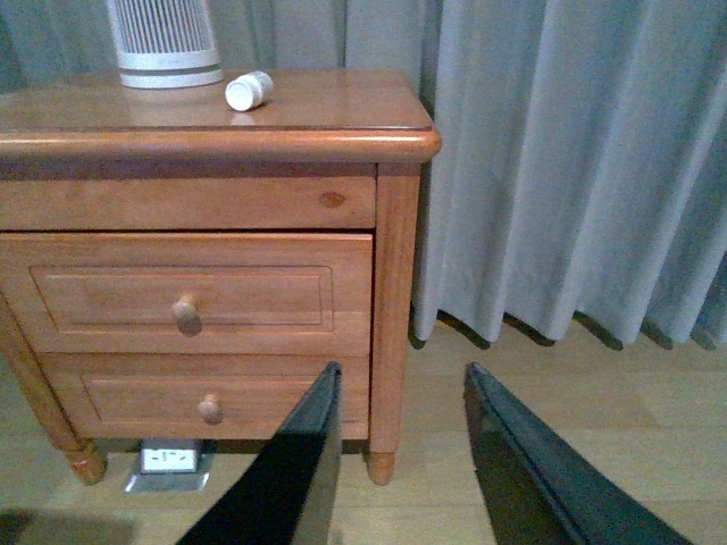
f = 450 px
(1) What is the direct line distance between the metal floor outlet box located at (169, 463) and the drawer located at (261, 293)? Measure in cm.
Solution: Roughly 37.1 centimetres.
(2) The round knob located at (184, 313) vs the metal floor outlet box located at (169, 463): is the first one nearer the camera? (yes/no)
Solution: yes
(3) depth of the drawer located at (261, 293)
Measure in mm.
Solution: Around 459 millimetres.
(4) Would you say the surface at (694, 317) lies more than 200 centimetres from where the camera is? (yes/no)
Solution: no
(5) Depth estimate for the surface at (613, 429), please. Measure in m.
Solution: Somewhere near 0.753 metres.
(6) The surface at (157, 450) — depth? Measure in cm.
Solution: I'd say 65.6 centimetres.
